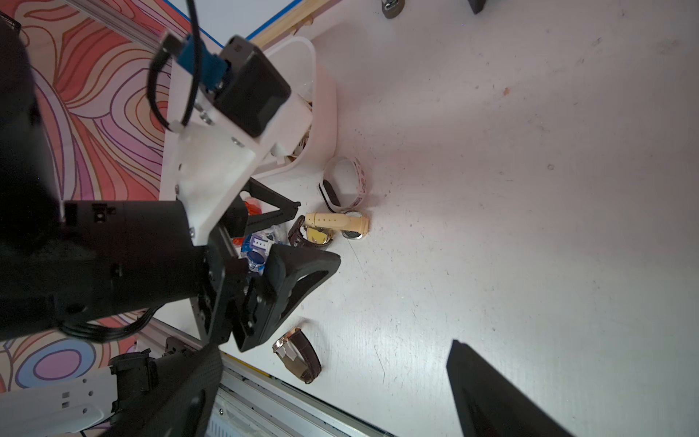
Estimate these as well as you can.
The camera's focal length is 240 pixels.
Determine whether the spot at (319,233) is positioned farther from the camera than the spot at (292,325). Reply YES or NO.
NO.

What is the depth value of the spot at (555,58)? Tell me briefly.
It's roughly 216 millimetres from the lens.

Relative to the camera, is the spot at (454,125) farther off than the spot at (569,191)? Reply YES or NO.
YES.

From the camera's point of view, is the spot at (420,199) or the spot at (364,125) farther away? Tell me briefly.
The spot at (364,125), it's more distant.

